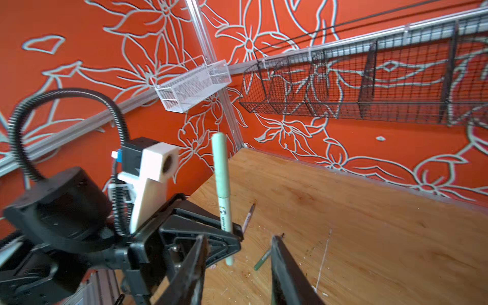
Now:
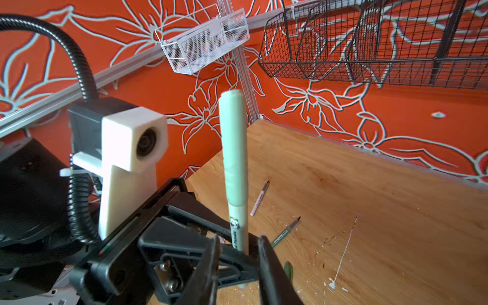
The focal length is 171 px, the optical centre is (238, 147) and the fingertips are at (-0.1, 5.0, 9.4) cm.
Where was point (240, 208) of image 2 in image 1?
[226, 199]
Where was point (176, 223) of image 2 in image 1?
[183, 218]
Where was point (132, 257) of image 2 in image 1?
[154, 240]
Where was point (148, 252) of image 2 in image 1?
[165, 238]
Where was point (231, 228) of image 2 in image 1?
[220, 215]
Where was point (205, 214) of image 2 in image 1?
[203, 213]
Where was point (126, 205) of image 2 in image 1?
[149, 208]
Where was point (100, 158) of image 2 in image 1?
[137, 175]
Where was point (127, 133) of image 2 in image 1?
[159, 158]
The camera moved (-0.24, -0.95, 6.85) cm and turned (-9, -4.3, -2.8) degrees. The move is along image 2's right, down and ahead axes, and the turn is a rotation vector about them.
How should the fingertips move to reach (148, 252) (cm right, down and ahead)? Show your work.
Match in image 1: (165, 238)
Lens distortion: small
With the camera's turn undone = (165, 238) rotated by (9, 4.3, 2.8) degrees = (181, 201)
Disparity in y = 201 - 252 = -51 px
Pixels from centre = 201 - 147 = 54 px
Depth = (focal length · move down - pixels from centre · move ahead) / disparity = (171 · (-0.95) - 54 · 6.85) / (-51) = (-162.45 - 369.9) / (-51) = -532.35 / (-51) = 10.4 cm
Right of the camera ≈ -5.5 cm
Down from the camera ≈ 6.0 cm
Offset = (right, down, depth) - fingertips = (-5.5, 6.0, 10.4) - (-0.1, 5.0, 9.4) = (-5.4, 1.0, 1.0) cm
Would the fingertips close on that exact spot? no
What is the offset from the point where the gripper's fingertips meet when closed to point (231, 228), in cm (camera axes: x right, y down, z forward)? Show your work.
Match in image 1: (220, 215)
Lens distortion: small
With the camera's turn undone = (220, 215) rotated by (9, 4.3, 2.8) degrees = (231, 185)
Disparity in y = 185 - 228 = -43 px
Pixels from centre = 185 - 147 = 38 px
Depth = (focal length · move down - pixels from centre · move ahead) / disparity = (171 · (-0.95) - 38 · 6.85) / (-43) = (-162.45 - 260.3) / (-43) = -422.75 / (-43) = 9.8 cm
Right of the camera ≈ -0.4 cm
Down from the camera ≈ 4.3 cm
Offset = (right, down, depth) - fingertips = (-0.4, 4.3, 9.8) - (-0.1, 5.0, 9.4) = (-0.3, -0.7, 0.4) cm
Would the fingertips close on that exact spot? maybe
